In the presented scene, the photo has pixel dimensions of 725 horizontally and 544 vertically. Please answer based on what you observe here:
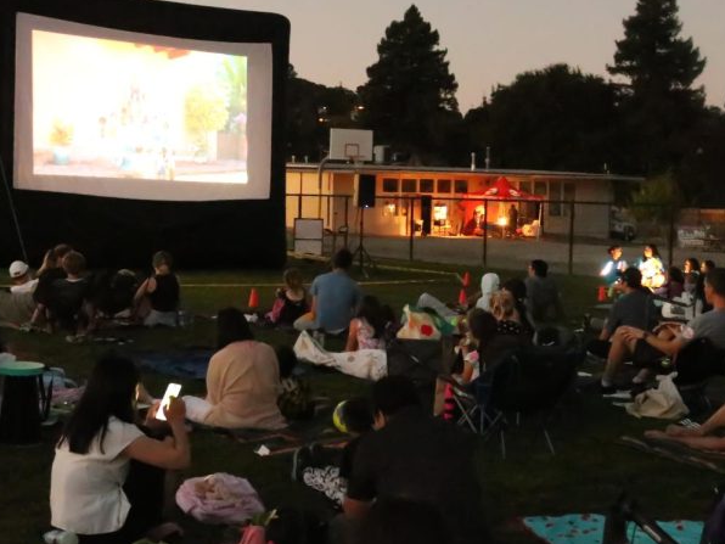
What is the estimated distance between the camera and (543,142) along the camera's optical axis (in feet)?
217

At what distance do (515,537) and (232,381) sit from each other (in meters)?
2.50

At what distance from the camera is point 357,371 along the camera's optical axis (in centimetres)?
1007

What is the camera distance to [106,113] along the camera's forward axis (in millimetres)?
18866

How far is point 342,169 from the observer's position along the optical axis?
1500 inches

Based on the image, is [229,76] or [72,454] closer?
[72,454]

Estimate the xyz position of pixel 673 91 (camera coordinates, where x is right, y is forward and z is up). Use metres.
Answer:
(19.75, 71.33, 11.54)

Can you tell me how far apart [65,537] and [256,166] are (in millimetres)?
16885

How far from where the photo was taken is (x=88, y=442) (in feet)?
15.7

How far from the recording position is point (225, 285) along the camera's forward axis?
61.3 feet

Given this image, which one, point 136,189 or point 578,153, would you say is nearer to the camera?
point 136,189

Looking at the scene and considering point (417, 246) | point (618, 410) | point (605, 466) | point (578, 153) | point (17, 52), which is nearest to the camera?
point (605, 466)

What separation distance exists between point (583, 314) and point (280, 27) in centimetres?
973

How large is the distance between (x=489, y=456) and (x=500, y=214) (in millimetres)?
35214

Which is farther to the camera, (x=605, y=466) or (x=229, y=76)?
(x=229, y=76)

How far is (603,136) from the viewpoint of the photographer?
2563 inches

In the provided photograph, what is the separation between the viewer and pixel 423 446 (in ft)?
15.1

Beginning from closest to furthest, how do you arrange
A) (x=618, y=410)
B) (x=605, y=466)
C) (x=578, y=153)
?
(x=605, y=466) < (x=618, y=410) < (x=578, y=153)

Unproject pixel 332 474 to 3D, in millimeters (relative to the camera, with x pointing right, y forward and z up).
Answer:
(-176, 6327, -1159)

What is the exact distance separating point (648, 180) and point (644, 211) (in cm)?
669

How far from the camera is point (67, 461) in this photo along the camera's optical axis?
494 centimetres

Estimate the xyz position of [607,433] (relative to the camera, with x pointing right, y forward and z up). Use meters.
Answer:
(1.79, 8.26, -1.18)

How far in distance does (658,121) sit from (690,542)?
6439 cm
